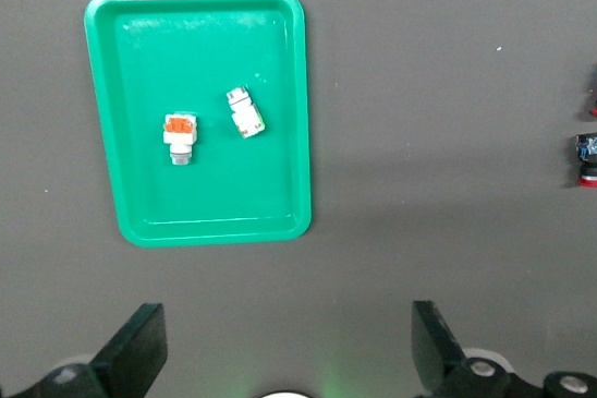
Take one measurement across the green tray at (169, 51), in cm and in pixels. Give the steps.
True span: about 26.2 cm
Opposite edges: (101, 120), (306, 113)
Apparent span = sqrt((306 - 101)^2 + (120 - 113)^2) = 205 px
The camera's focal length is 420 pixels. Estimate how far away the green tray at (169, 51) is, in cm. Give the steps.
Depth = focal length * true span / apparent span = 420 * 26.2 / 205 = 53.7 cm
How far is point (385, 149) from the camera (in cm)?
60.0
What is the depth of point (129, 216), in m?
0.574
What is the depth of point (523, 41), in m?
0.571
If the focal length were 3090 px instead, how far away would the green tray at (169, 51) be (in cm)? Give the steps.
Depth = focal length * true span / apparent span = 3090 * 26.2 / 205 = 394.9 cm
